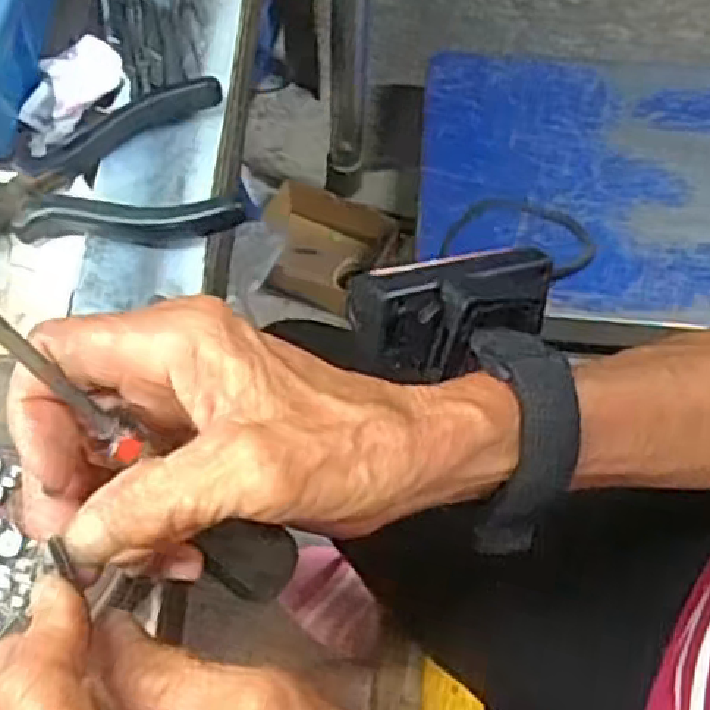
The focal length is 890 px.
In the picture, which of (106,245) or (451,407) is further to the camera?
(106,245)

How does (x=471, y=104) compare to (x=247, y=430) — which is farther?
(x=471, y=104)

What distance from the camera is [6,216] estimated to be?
35.9 cm

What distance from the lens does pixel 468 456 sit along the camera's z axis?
26.0 cm

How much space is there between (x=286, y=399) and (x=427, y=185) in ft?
2.780

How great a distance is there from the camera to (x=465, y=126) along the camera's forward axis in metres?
1.087

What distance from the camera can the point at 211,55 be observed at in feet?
1.351

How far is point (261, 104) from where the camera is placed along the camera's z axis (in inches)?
49.21

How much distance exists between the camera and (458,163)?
3.456ft

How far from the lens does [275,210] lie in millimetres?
1106

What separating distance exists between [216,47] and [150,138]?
0.064 m

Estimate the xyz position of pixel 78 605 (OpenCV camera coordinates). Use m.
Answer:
(-0.067, 0.060, 0.217)

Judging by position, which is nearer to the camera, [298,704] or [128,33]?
[298,704]

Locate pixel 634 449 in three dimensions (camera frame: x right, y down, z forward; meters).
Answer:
(0.089, 0.030, 0.297)

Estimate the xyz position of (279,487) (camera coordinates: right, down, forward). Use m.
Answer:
(-0.018, 0.032, 0.218)

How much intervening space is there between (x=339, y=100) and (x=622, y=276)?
0.368 metres

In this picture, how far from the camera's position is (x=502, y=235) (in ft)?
3.405

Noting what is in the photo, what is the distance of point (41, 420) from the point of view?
22.7cm

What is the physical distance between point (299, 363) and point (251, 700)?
3.34 inches

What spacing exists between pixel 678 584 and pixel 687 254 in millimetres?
645

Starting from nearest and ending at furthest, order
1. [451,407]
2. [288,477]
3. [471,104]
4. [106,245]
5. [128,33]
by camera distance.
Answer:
[288,477], [451,407], [106,245], [128,33], [471,104]

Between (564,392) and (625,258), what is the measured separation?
2.542 ft

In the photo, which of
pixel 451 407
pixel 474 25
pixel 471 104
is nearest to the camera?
pixel 451 407
